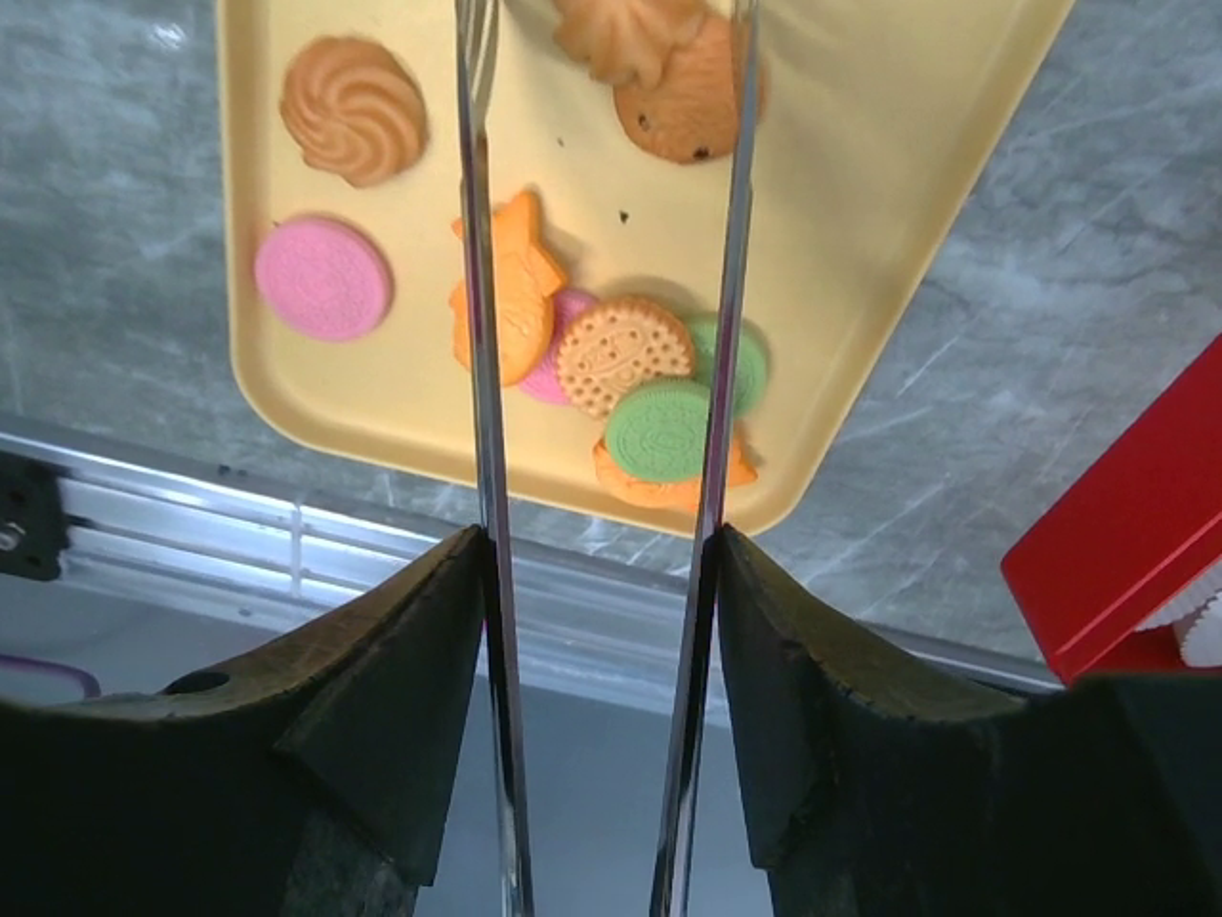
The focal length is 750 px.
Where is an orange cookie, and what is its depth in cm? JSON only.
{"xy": [625, 342], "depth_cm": 25.2}
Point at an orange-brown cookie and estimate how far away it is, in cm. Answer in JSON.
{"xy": [680, 119], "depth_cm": 22.0}
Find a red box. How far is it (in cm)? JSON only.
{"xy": [1131, 535], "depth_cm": 27.3}
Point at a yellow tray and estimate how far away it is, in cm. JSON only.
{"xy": [892, 96], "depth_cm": 22.0}
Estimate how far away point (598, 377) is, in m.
0.260
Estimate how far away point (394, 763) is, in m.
0.092
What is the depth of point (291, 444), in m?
0.310
